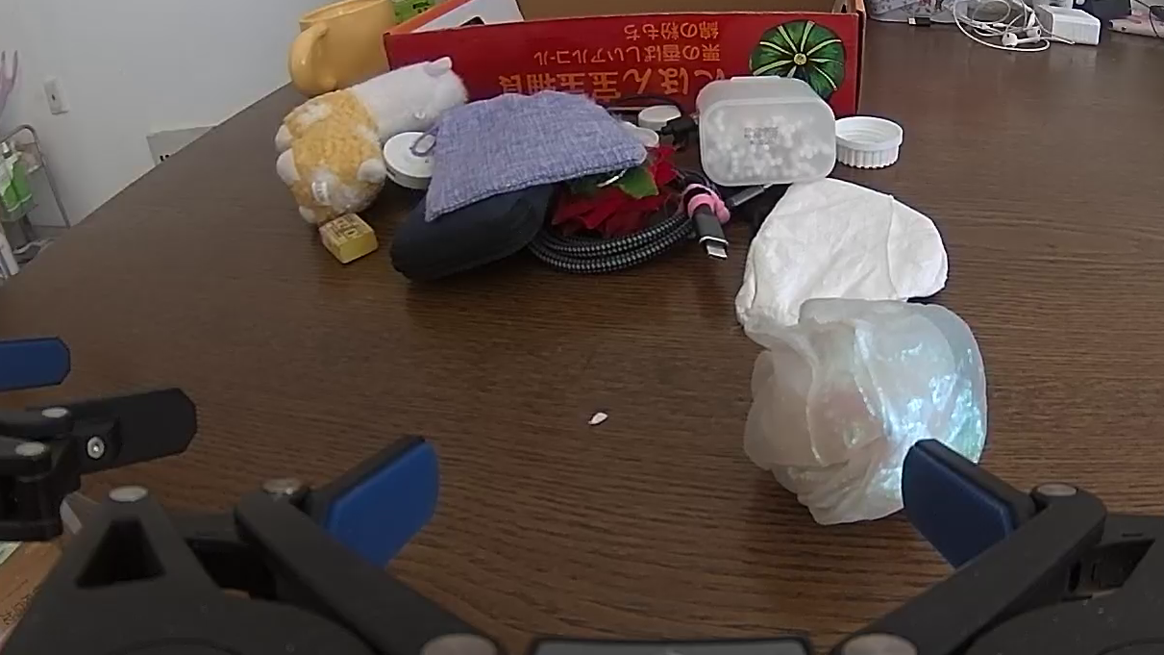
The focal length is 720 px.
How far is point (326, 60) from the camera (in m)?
0.576
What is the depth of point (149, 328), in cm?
29.5
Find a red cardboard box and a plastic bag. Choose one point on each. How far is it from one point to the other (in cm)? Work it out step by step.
Red cardboard box: at (673, 30), depth ≈ 42.0 cm
Plastic bag: at (860, 381), depth ≈ 15.5 cm
Offset across the image ≈ 17.8 cm
Depth offset = 42.0 - 15.5 = 26.5 cm
Straight-line distance = sqrt(offset across the image^2 + depth offset^2) = sqrt(17.8^2 + 26.5^2) = 31.9 cm
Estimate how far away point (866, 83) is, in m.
0.503
